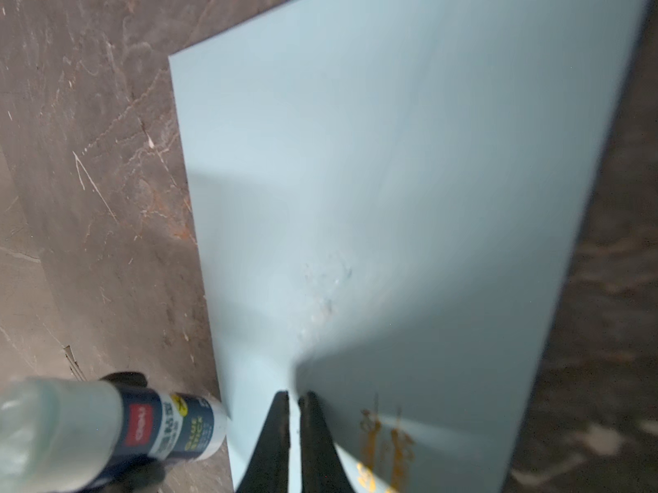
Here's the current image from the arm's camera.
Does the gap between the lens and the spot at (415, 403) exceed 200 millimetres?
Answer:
No
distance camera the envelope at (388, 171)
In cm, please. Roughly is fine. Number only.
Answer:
6
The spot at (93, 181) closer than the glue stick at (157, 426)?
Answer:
No
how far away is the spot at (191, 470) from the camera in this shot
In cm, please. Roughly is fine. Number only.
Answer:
20
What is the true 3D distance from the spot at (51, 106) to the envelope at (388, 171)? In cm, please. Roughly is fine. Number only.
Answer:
25
